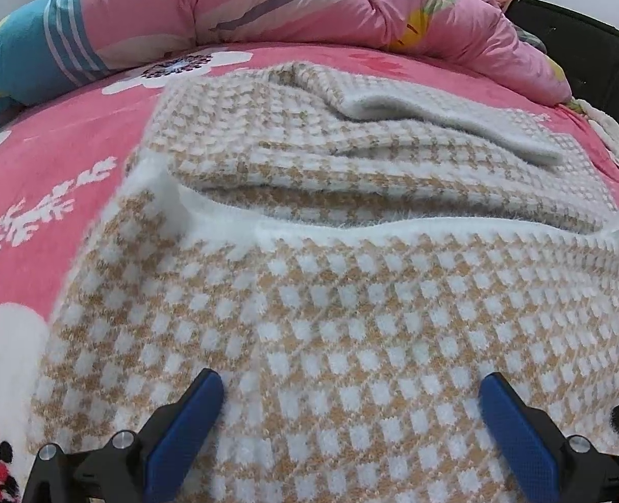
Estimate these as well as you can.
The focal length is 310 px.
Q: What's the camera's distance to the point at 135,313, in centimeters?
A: 10.7
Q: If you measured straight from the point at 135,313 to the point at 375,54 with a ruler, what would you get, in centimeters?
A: 59.1
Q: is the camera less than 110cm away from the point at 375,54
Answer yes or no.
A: yes
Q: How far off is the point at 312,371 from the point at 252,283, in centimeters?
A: 4.1
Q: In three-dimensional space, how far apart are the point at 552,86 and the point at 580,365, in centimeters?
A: 83.6
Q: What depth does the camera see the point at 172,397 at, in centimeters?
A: 9.3
